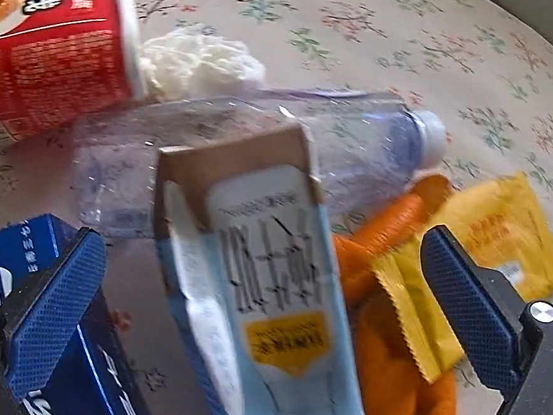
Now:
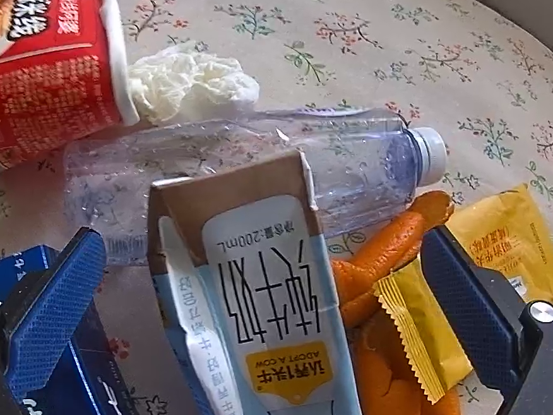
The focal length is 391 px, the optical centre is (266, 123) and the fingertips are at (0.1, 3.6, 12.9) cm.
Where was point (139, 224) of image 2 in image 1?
[144, 198]
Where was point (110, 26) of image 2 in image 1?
[122, 3]
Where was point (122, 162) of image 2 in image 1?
[130, 134]
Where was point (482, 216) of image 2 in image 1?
[480, 201]
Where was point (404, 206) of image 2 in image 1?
[404, 188]
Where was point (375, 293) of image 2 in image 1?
[374, 270]
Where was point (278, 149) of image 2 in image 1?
[281, 124]
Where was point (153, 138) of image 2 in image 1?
[161, 112]
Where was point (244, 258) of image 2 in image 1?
[246, 226]
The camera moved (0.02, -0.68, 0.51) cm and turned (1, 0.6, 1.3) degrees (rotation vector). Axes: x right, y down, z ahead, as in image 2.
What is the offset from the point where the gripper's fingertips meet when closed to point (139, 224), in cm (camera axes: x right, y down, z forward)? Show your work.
Same point in image 1: (144, 198)
Lens distortion: too large to triangulate
Estimated depth ≈ 14.8 cm
Right of the camera ≈ -5.1 cm
Down from the camera ≈ 4.1 cm
Offset = (right, down, depth) − fingertips = (-5.1, 4.1, 14.8) − (0.1, 3.6, 12.9) = (-5.2, 0.5, 1.9) cm
Between the fingers? no
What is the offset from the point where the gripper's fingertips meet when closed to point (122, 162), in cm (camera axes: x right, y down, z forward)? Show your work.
Same point in image 1: (130, 134)
Lens distortion: small
Corrected for the turn = (130, 134) rotated by (-1, -0.6, -1.3) degrees = (126, 144)
Disparity in y = 144 − 162 = -18 px
Pixels from centre = 144 − 123 = 21 px
Depth = (focal length × move down − pixels from centre × move ahead) ÷ disparity = (391 × (-0.68) − 21 × 0.51) ÷ (-18) = (-265.88 − 10.71) ÷ (-18) = -276.59 ÷ (-18) = 15.4 cm
Right of the camera ≈ -6.0 cm
Down from the camera ≈ 1.6 cm
Offset = (right, down, depth) − fingertips = (-6.0, 1.6, 15.4) − (0.1, 3.6, 12.9) = (-6.1, -2.0, 2.5) cm
Between the fingers? no
